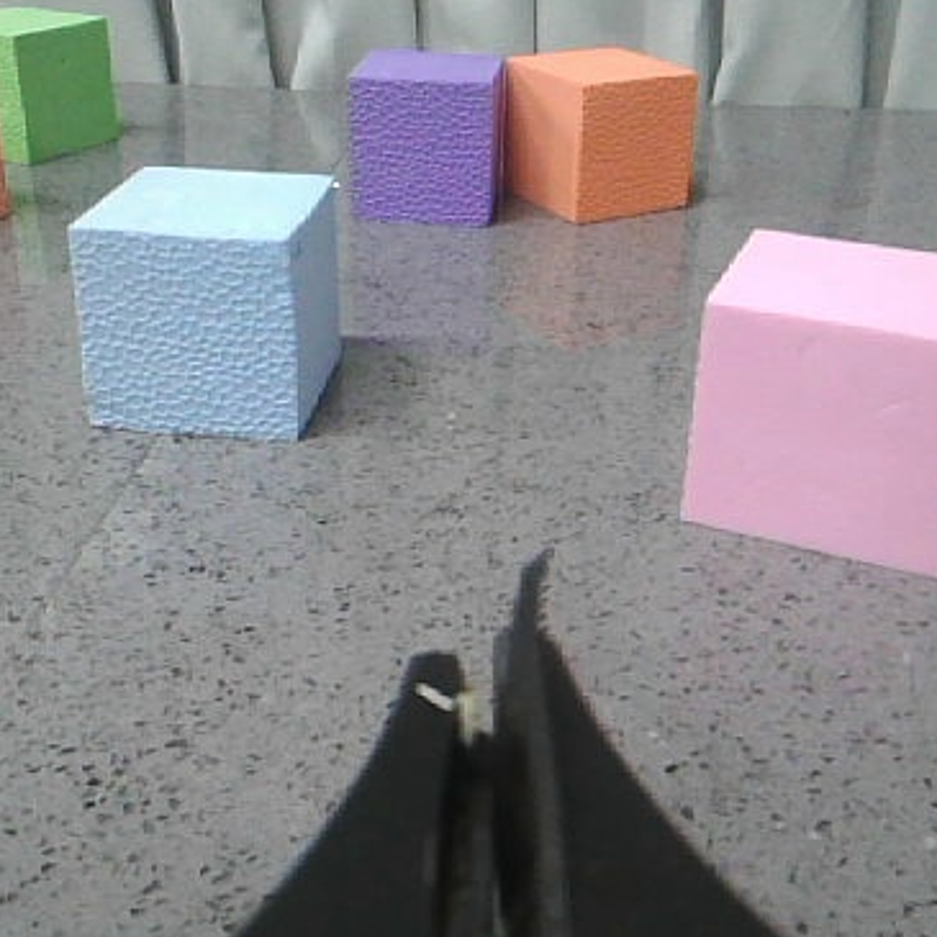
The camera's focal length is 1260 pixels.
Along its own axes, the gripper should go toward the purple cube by 2 centimetres to the left and 0 centimetres up.
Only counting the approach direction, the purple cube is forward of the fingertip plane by 42 centimetres.
